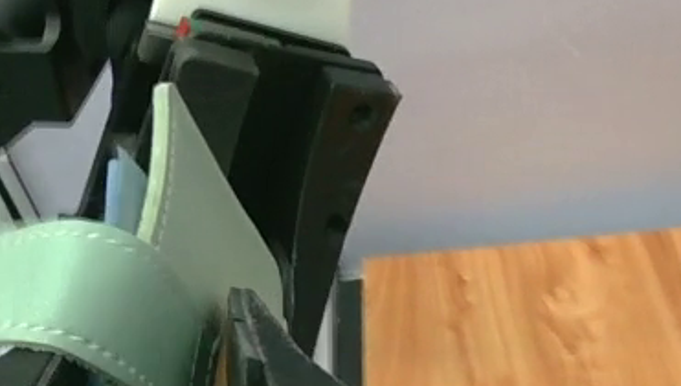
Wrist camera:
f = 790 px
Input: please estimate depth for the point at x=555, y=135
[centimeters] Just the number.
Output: 72.7
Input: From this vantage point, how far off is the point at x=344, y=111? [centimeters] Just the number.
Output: 21.5
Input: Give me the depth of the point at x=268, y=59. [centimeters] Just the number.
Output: 21.2
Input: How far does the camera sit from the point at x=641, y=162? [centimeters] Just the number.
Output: 74.5
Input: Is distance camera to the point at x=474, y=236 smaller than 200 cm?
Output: Yes
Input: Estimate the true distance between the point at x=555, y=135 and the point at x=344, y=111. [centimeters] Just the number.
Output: 54.3
